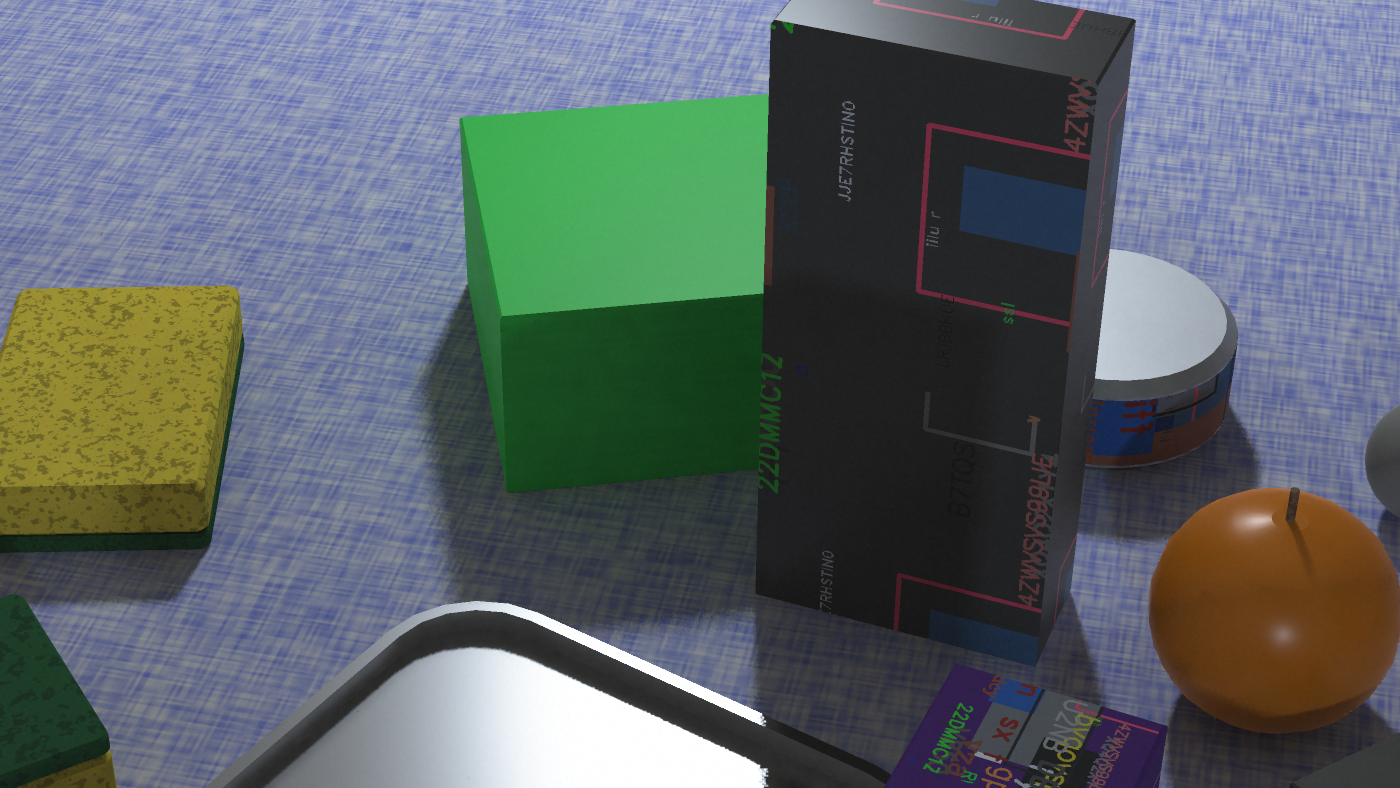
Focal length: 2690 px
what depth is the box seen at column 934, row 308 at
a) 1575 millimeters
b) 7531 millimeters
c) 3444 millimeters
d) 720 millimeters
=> d
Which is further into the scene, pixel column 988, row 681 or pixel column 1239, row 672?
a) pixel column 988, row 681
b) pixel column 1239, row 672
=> b
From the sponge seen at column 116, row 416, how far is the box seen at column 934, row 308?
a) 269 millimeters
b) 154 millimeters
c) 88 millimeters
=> a
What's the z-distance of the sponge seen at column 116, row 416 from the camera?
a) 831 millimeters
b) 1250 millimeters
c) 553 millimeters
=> a
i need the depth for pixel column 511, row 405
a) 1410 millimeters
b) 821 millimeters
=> b
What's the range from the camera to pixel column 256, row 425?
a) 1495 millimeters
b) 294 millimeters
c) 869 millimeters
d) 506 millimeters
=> c
